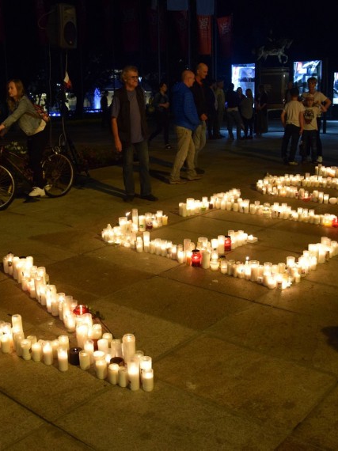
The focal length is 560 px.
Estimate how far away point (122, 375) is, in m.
3.600
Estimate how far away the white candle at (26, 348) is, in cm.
397.3
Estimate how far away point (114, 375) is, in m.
3.619
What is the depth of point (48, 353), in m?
3.904
